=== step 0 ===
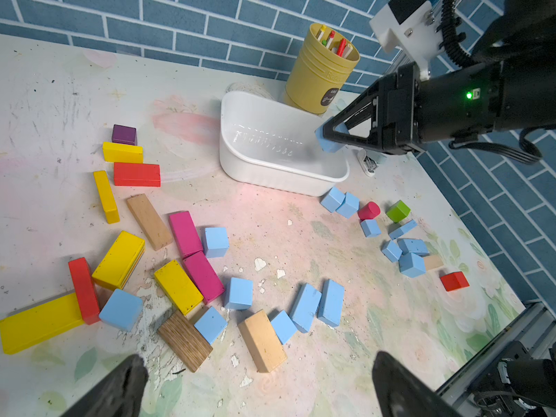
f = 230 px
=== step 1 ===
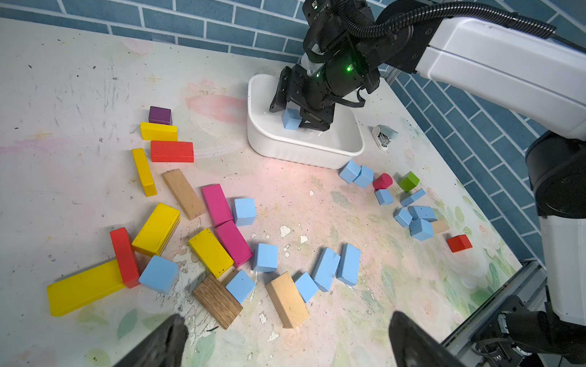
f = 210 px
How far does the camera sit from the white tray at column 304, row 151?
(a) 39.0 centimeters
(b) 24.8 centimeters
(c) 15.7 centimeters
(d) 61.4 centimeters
a
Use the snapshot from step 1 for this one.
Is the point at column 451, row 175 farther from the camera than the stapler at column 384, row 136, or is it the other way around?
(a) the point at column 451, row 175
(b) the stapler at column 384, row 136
a
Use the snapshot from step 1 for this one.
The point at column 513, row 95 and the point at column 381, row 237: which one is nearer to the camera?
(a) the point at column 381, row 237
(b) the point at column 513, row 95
b
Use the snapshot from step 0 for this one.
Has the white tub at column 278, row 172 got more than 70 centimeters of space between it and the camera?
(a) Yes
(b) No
b
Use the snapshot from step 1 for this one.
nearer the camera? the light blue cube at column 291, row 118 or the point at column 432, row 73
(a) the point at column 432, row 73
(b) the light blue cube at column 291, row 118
a
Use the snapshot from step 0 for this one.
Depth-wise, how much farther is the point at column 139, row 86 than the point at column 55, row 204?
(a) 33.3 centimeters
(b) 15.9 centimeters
b
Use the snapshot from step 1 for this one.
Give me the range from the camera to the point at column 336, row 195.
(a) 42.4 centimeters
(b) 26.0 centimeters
a
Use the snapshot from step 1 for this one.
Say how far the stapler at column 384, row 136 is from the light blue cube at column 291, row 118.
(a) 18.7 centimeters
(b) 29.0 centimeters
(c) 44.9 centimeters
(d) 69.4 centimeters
b
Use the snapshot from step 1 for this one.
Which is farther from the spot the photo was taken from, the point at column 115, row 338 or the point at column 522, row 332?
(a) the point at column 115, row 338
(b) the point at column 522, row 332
b
